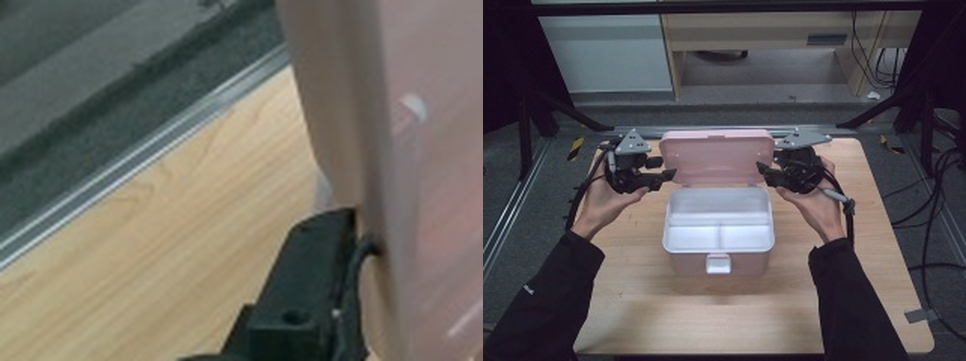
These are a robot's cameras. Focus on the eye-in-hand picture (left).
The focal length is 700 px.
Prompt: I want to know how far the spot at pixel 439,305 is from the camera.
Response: 6.6 in

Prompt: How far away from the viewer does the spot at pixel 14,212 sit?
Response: 52.7 in

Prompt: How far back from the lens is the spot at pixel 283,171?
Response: 16.2 in

